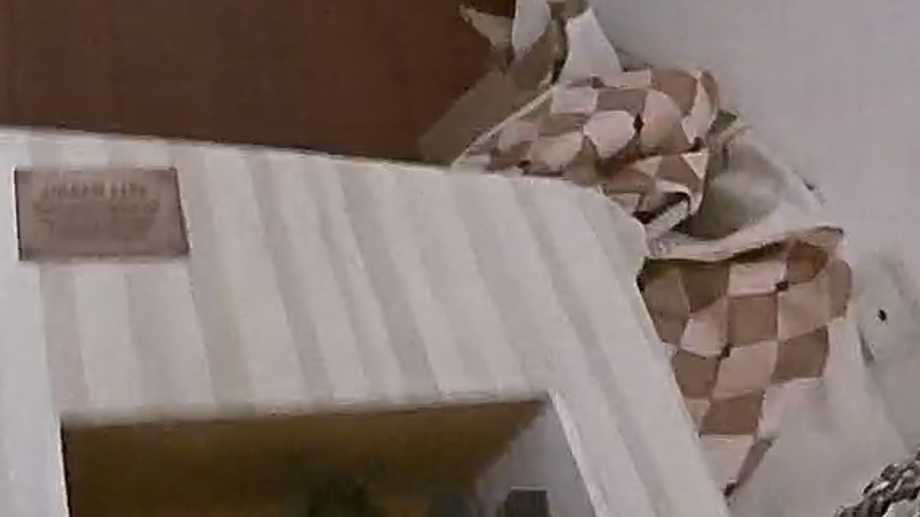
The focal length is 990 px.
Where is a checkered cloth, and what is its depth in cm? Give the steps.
Location: (751, 303)
Edges: (558, 84), (801, 387)
Span in the image = √((801 − 558)² + (387 − 84)²) = 388 px
True span ≈ 35.7 cm
Distance = focal length × true span ÷ span in the image = 990 × 35.7 ÷ 388 = 91.1 cm
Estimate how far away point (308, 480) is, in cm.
34.6
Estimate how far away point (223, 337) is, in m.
0.40
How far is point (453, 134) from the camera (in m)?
1.01
